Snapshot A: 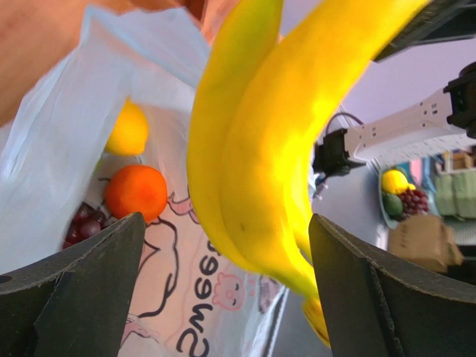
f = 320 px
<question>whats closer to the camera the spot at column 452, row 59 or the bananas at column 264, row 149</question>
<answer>bananas at column 264, row 149</answer>
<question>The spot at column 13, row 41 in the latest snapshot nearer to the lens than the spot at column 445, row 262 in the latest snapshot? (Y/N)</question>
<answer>Y</answer>
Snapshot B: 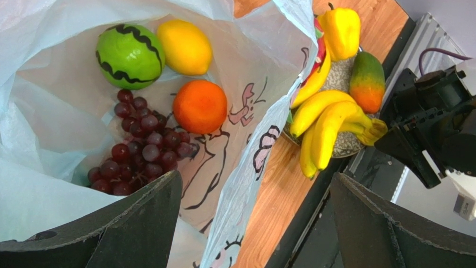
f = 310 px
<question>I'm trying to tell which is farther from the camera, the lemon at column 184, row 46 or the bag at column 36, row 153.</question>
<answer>lemon</answer>
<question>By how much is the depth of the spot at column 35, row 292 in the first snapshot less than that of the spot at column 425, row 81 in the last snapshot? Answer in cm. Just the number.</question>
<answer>46.9</answer>
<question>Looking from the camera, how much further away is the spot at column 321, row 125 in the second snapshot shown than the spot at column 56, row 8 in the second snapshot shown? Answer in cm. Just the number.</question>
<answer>22.4</answer>
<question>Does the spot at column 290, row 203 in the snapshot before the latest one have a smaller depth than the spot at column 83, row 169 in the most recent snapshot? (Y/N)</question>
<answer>Y</answer>
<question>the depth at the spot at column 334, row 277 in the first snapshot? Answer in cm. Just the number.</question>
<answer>11.4</answer>
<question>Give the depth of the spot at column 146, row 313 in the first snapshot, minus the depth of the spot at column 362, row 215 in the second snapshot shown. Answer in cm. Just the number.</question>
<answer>25.8</answer>
